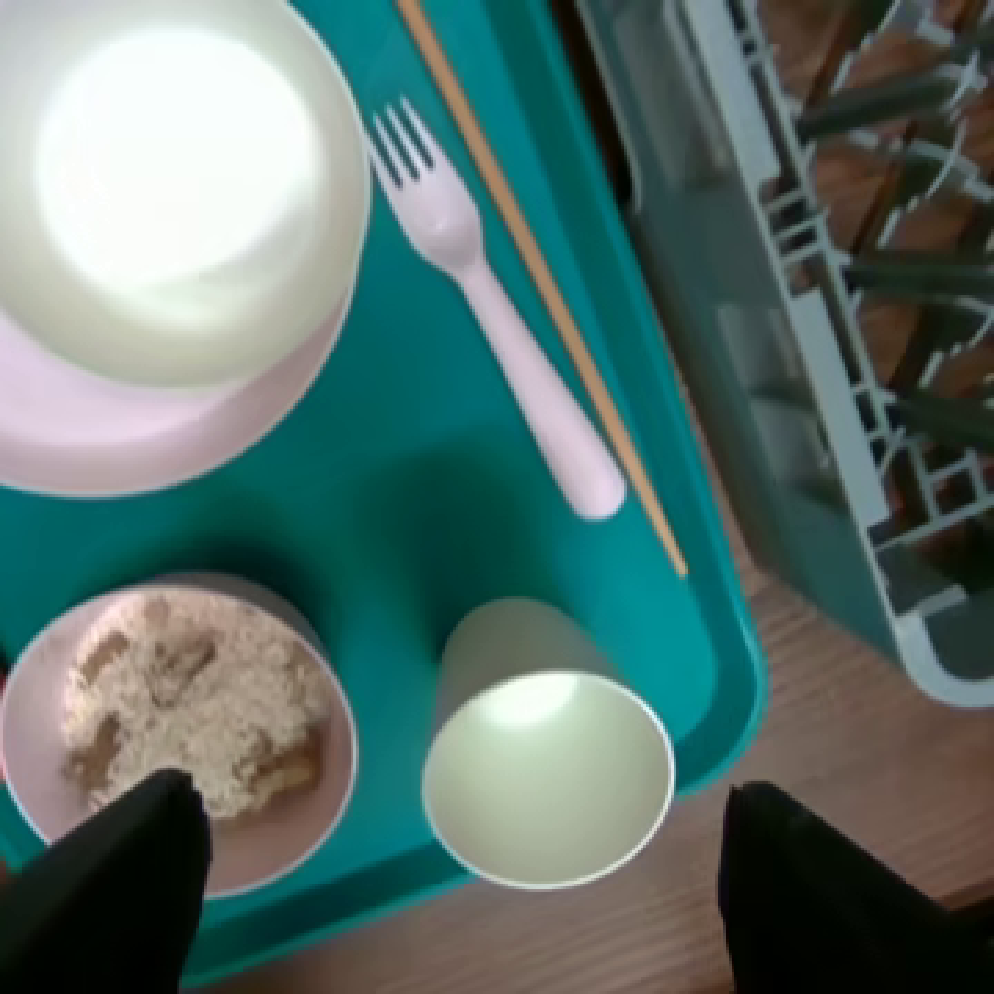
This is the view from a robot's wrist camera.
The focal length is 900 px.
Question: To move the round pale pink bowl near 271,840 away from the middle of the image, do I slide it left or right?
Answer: left

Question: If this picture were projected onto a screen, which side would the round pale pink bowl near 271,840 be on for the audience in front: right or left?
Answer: left

